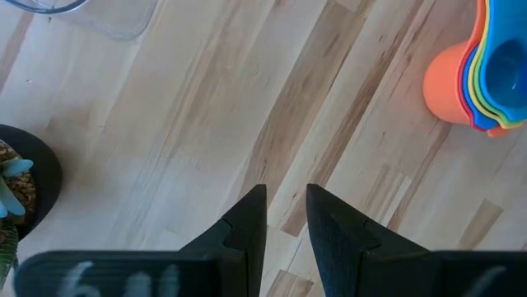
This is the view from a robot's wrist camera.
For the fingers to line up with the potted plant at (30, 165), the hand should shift 17 centimetres to the left.
